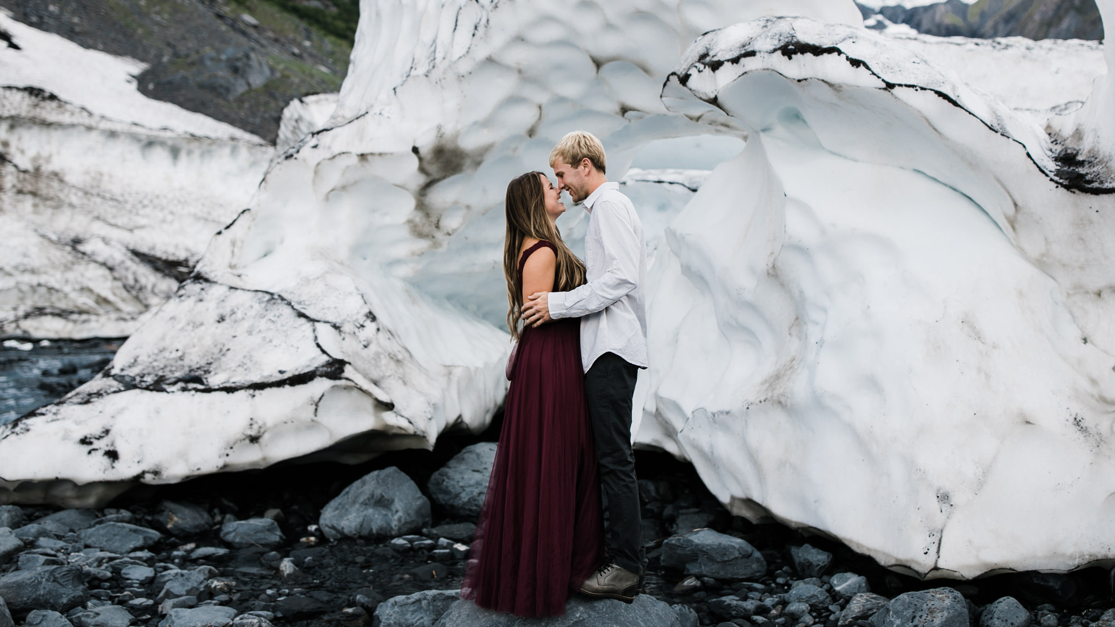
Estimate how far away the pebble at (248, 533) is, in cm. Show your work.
Endpoints: (219, 534), (283, 534)
Physical size ≈ 31.0 cm
Size in pixels = 283 - 219 = 64 px
Focal length ≈ 870 px
Depth = focal length * physical size / size in pixels = 870 * 31.0 / 64 = 421.4 cm
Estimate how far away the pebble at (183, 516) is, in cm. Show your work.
Endpoints: (157, 511), (210, 528)
Physical size ≈ 28.0 cm
Size in pixels = sqrt((210 - 157)^2 + (528 - 511)^2) = 56 px
Depth = focal length * physical size / size in pixels = 870 * 28.0 / 56 = 435.0 cm
